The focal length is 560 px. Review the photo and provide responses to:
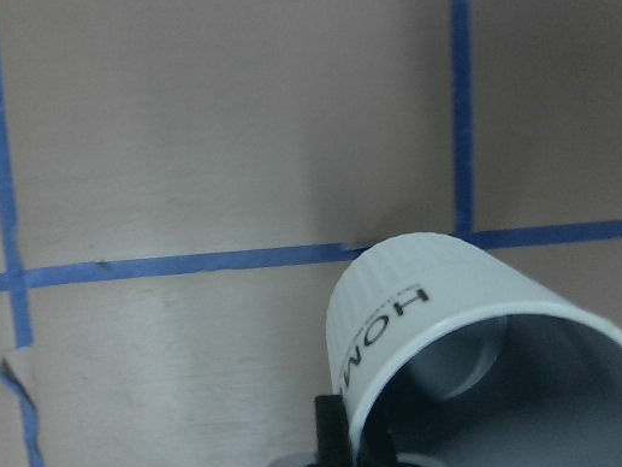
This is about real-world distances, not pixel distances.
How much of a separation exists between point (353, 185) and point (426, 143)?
0.044m

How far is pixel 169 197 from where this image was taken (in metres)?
0.294

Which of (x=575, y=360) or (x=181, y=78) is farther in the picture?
(x=181, y=78)

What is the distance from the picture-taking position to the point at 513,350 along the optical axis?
22.1 cm

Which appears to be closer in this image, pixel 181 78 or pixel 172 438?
pixel 181 78

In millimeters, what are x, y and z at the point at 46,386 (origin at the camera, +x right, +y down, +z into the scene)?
(-146, 85, 305)

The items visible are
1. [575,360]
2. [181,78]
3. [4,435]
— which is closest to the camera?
[575,360]

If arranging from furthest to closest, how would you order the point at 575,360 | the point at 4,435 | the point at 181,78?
the point at 4,435 → the point at 181,78 → the point at 575,360

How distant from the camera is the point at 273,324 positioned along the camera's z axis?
0.991 feet

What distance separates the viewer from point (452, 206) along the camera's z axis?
11.64 inches

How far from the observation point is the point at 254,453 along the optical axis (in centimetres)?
31.0

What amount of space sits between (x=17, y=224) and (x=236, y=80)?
0.458ft

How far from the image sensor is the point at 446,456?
204mm

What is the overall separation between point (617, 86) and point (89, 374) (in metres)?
0.319

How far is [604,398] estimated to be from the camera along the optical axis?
162 millimetres

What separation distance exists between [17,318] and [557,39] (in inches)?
12.61

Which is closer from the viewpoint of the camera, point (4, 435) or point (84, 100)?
point (84, 100)

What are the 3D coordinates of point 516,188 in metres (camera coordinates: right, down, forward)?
(0.108, -0.024, 0.295)

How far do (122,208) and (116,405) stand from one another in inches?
4.28

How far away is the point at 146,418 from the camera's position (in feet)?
1.010

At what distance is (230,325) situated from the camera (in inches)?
11.89

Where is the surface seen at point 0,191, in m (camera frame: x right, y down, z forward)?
(-0.164, -0.022, 0.293)
